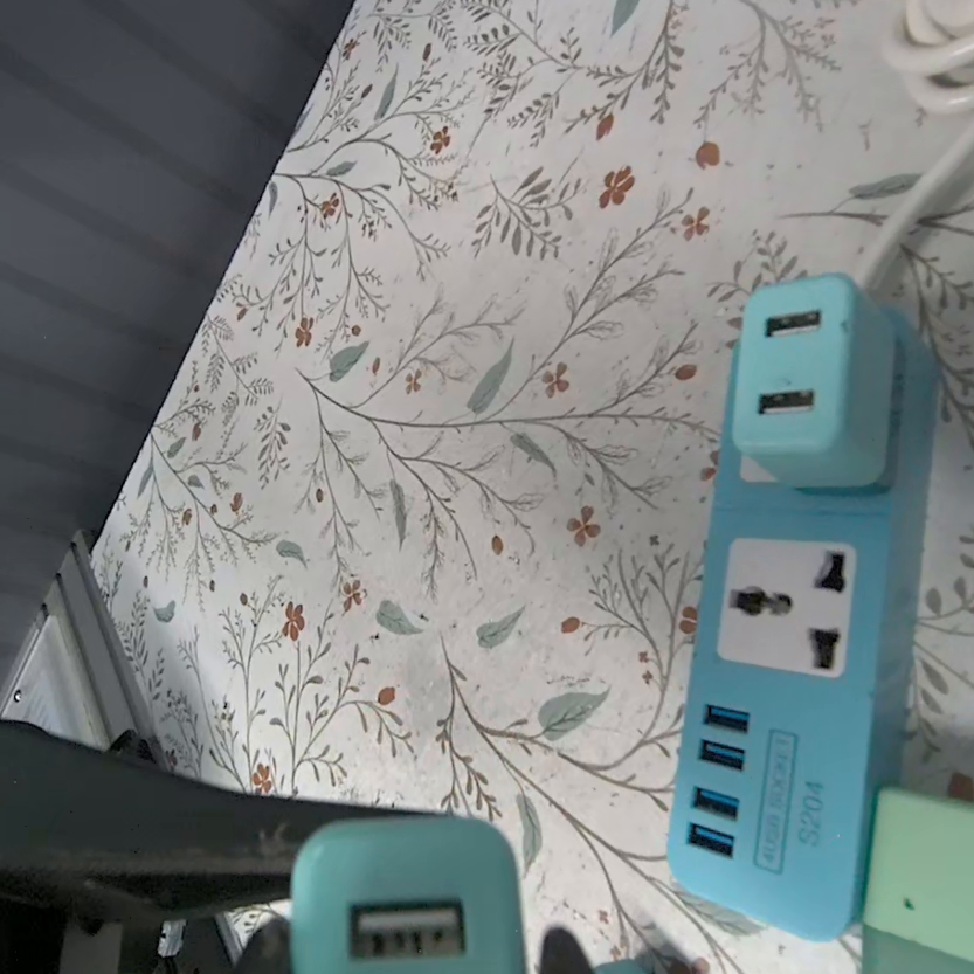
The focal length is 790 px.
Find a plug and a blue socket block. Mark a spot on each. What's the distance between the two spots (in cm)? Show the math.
Plug: pixel (814, 371), depth ~ 18.1 cm
Blue socket block: pixel (791, 751), depth ~ 20.9 cm
Difference in the image plane ~ 9.0 cm
Depth difference = 20.9 - 18.1 = 2.8 cm
Straight-line distance = sqrt(difference in the image plane**2 + depth difference**2) = sqrt(9.0**2 + 2.8**2) = 9.4 cm
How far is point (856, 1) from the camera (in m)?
0.27
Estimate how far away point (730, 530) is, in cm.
23.3
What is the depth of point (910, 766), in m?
0.21
